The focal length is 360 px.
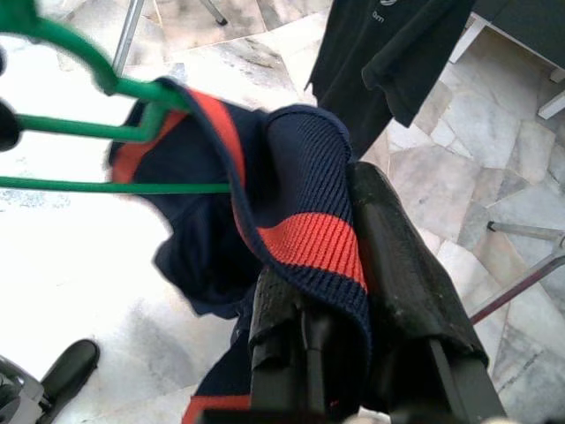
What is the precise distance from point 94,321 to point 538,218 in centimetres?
127.6

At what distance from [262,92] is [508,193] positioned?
0.841 meters

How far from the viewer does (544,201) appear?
3.807 feet

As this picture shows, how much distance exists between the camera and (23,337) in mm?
726

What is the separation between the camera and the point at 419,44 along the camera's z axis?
0.504 m

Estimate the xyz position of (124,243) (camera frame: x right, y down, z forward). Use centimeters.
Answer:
(-36.2, 8.1, 81.8)

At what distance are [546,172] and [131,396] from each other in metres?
1.390

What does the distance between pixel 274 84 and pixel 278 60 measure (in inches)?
4.10

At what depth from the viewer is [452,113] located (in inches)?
48.79

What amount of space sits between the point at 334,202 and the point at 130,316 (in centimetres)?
82.1

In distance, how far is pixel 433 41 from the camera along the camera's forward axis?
1.602ft

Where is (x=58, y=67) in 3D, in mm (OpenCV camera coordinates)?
(-610, -381, 974)

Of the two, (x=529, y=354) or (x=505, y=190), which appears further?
(x=505, y=190)

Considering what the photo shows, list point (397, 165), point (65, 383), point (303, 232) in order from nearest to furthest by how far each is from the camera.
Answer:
point (303, 232) < point (65, 383) < point (397, 165)

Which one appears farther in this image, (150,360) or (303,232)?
(150,360)

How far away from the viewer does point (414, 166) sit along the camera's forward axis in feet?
3.632

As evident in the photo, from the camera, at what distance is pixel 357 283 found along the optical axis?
0.189ft

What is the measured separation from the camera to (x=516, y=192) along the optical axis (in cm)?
115.3

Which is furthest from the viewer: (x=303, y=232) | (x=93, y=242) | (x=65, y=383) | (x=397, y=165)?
(x=397, y=165)

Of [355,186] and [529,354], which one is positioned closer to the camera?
[355,186]

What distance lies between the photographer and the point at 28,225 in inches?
31.24

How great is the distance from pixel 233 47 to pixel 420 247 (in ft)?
3.975

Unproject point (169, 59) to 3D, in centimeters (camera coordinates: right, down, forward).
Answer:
(-33.9, -44.0, 106.7)
